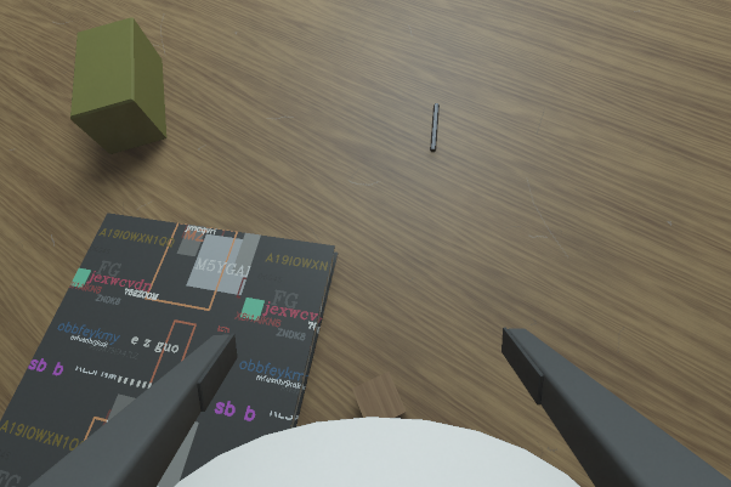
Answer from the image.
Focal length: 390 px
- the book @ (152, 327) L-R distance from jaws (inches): left: 4.6
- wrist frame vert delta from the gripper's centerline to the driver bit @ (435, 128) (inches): up: 3.3
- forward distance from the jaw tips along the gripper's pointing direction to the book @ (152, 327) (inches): 2.4
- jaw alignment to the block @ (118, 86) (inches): left: 6.3, up: 4.3
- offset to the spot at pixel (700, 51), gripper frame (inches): right: 8.8, up: 5.2, forward: 6.0
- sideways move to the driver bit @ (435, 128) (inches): right: 1.8
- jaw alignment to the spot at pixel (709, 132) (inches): right: 8.2, up: 3.1
